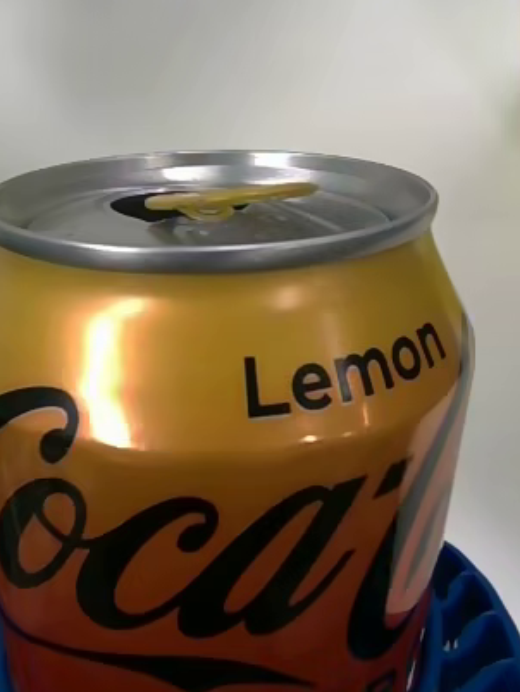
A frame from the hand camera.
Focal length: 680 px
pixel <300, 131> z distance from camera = 0.443 m
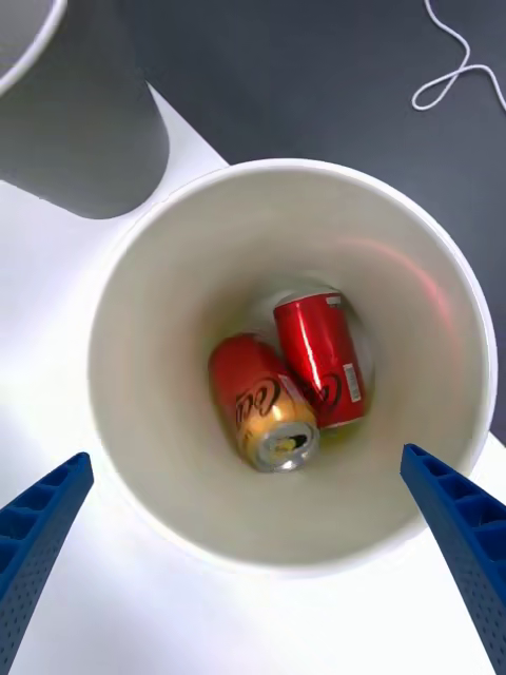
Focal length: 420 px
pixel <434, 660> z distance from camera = 0.392 m
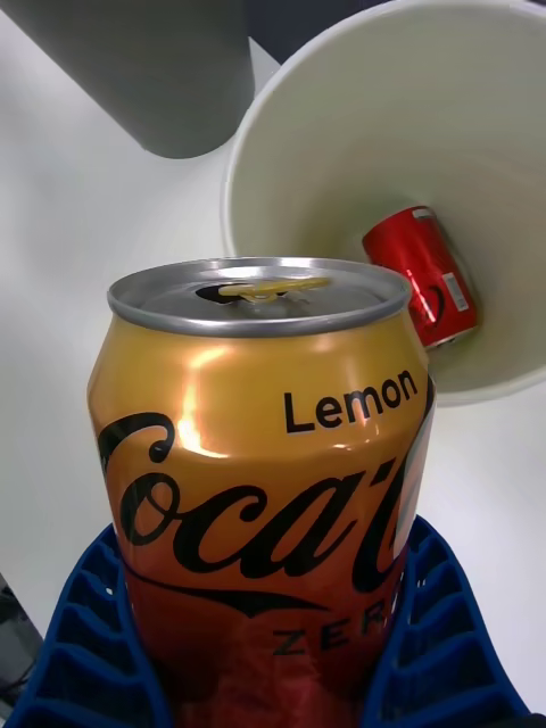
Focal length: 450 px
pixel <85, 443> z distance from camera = 0.488 m
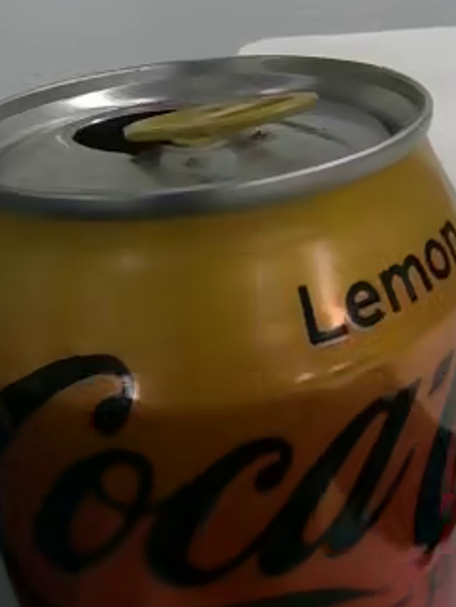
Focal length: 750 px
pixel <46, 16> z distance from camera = 1.618 m
